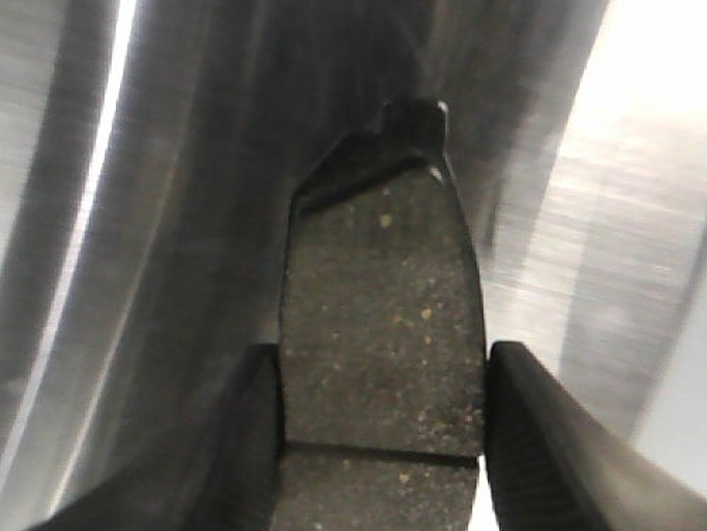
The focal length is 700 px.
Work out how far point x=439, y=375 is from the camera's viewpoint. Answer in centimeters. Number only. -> 11.0
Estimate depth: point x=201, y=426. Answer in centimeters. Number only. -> 9.1
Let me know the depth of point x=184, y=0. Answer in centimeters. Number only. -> 13.2
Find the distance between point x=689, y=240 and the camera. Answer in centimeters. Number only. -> 14.4
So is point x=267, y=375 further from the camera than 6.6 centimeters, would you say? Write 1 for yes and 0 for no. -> 1
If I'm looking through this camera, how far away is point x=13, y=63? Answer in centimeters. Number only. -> 13.8
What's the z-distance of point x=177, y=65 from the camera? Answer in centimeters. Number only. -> 13.6
